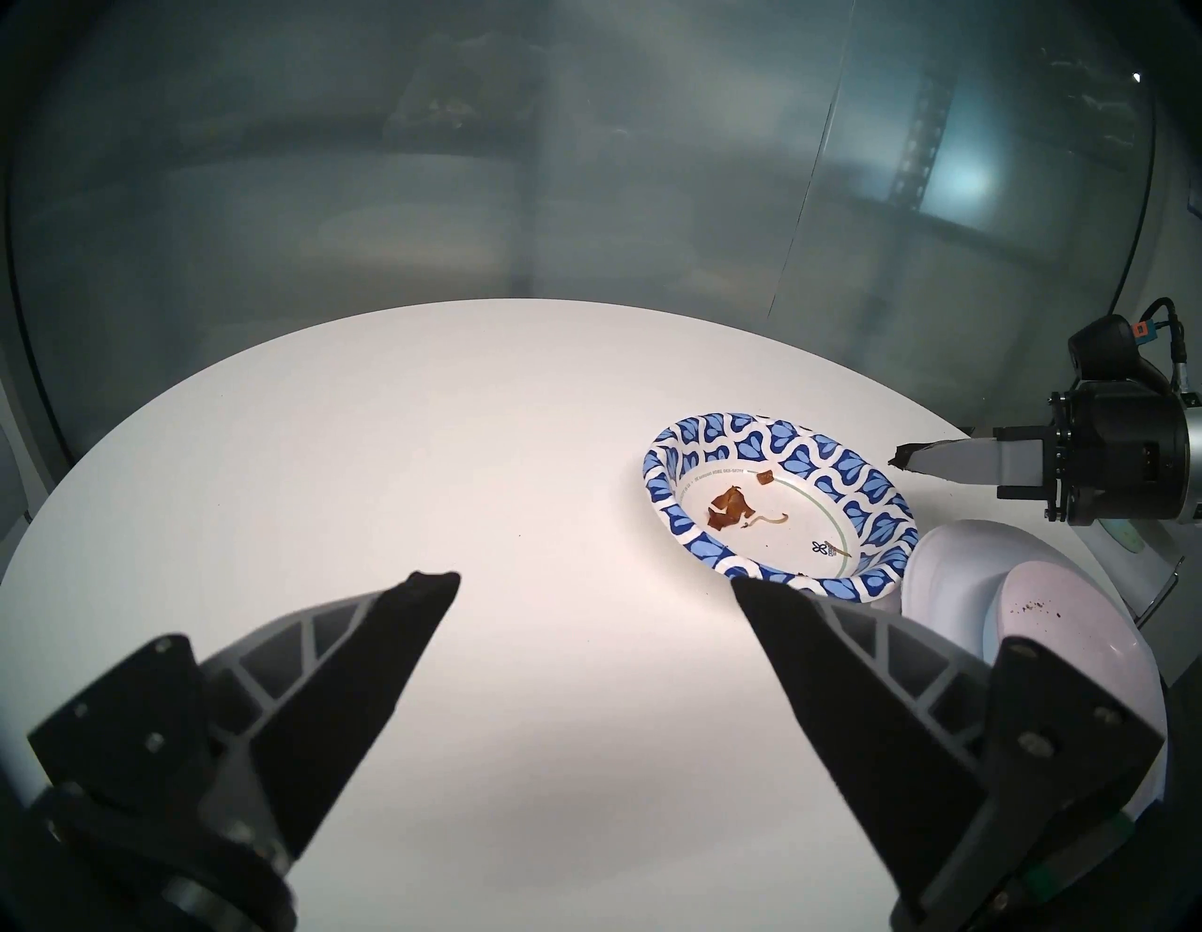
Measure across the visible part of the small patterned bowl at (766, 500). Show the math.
True size ≈ 18.0 cm
Edges: (642, 476), (916, 530)
Size in the image = √((916 − 642)² + (530 − 476)²) = 279 px
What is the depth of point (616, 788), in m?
0.180
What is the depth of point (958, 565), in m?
0.267
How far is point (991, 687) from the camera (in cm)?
5.6
